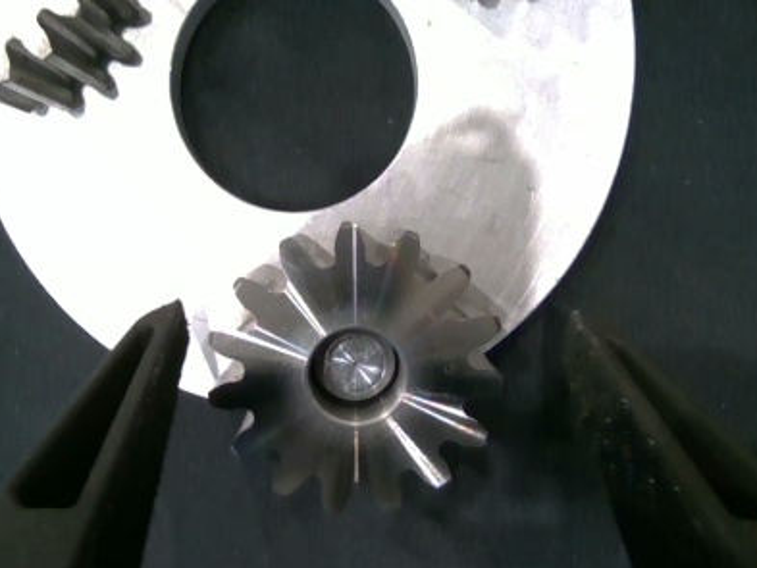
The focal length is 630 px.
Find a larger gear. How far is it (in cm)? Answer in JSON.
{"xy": [359, 368], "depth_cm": 11.0}
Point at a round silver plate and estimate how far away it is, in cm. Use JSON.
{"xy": [133, 233], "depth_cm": 13.7}
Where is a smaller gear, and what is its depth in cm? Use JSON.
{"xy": [22, 51], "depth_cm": 10.6}
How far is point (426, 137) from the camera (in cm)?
13.3
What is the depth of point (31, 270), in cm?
14.3
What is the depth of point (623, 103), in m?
0.129
